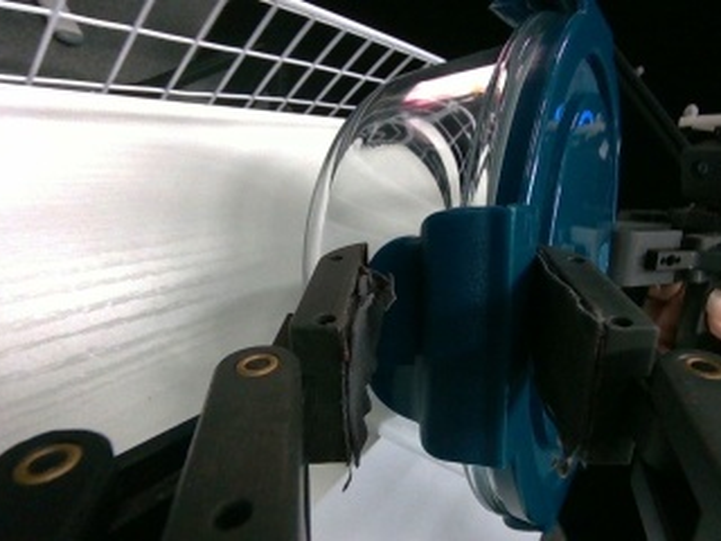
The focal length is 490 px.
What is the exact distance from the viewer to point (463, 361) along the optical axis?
0.095 meters

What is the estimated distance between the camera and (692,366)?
0.066 m

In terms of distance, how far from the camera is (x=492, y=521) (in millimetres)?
490

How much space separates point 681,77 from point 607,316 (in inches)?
46.90

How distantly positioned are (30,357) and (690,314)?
14.21 inches

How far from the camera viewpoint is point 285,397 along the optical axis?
63 millimetres

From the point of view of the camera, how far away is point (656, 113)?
991mm

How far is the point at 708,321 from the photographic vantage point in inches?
9.05

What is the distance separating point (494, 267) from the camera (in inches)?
3.62

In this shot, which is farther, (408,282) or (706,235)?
(706,235)

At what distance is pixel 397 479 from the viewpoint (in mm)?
440

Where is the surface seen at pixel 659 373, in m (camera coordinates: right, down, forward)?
(0.042, 0.015, 0.065)

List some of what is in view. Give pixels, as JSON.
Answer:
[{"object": "bowl", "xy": [402, 147]}]

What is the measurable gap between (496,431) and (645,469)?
3.3cm

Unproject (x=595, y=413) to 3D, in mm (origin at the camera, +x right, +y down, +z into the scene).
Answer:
(37, 22, 73)

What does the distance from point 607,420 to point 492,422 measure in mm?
27

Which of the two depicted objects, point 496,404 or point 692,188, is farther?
point 692,188

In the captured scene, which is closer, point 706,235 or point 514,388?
point 514,388
